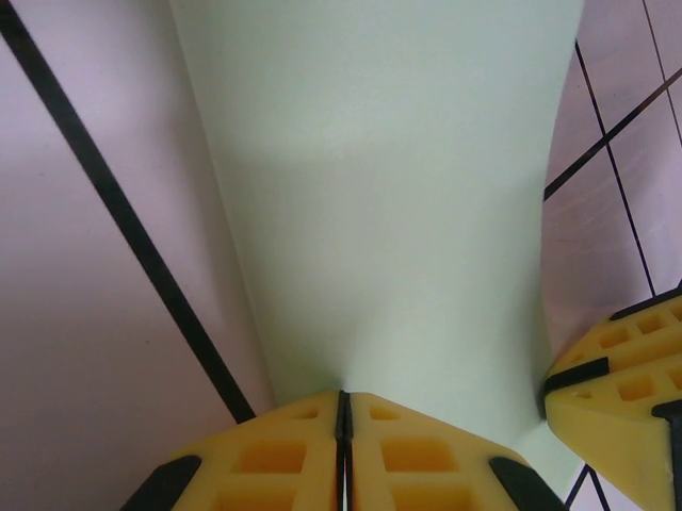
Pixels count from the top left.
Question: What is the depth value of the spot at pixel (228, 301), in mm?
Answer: 86 millimeters

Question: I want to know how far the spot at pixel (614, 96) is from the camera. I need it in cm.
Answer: 20.4 centimeters

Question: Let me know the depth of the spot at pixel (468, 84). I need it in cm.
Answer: 13.8 centimeters

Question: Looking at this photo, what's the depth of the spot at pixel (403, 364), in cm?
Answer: 11.2 centimeters

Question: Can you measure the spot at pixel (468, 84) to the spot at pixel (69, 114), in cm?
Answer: 11.6 centimeters

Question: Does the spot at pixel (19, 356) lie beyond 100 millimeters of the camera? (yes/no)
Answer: no

